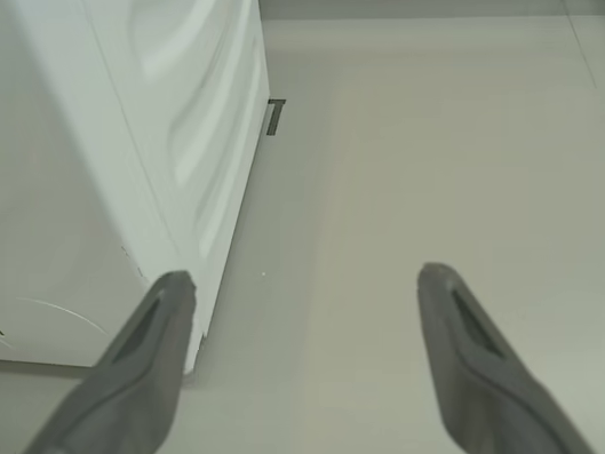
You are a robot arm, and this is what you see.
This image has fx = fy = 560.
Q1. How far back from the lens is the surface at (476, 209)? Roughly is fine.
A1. 64 cm

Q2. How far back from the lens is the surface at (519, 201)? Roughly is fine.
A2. 64 cm

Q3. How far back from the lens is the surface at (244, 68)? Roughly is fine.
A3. 62 cm

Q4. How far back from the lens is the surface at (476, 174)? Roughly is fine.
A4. 67 cm

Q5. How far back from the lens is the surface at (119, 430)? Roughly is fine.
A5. 8 cm

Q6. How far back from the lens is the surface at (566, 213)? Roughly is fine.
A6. 62 cm

